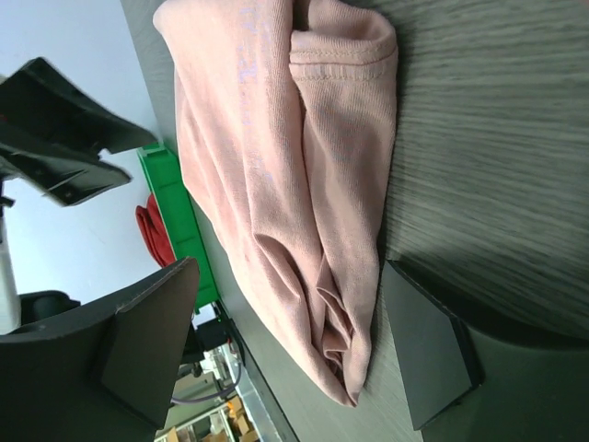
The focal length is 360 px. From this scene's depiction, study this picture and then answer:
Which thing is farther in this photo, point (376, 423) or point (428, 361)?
point (376, 423)

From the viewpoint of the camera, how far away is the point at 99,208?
88.5cm

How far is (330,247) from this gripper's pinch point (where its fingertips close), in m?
0.02

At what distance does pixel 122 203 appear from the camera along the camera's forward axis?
2.967ft

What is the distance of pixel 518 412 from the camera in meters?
0.06

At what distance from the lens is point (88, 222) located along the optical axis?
2.905ft

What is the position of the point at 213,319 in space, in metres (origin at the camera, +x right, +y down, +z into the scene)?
(-0.184, 0.221, 0.799)

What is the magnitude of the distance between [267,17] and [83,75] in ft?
2.70

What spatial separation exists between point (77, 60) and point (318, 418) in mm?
829

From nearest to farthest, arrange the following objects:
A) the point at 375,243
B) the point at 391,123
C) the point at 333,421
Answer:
the point at 391,123 → the point at 375,243 → the point at 333,421

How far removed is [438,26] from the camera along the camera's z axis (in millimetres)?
95

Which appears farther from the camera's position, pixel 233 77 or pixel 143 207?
pixel 143 207

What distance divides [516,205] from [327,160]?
0.214 feet

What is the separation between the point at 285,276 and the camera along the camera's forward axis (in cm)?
18.7

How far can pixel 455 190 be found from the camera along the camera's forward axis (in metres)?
0.11

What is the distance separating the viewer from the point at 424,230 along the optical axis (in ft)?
0.41

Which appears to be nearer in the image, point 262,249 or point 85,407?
point 85,407

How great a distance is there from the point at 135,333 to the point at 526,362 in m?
0.08

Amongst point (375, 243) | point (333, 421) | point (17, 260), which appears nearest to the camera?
point (375, 243)

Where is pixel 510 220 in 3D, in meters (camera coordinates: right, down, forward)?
(0.057, 0.000, 0.095)

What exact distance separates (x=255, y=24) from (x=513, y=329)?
128 mm

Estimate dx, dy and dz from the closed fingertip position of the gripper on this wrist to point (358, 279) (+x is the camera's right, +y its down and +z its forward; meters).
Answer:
(0.031, 0.008, 0.011)

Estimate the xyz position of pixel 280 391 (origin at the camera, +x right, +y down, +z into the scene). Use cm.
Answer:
(-2.2, 23.7, 49.7)

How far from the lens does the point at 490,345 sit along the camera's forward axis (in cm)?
6.7

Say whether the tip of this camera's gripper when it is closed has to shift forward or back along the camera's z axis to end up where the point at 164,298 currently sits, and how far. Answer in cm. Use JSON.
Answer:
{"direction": "back", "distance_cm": 4.0}

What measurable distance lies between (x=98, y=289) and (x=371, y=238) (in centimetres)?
99.7

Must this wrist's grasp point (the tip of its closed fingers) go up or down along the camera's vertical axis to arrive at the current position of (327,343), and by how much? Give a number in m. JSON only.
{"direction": "down", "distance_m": 0.052}
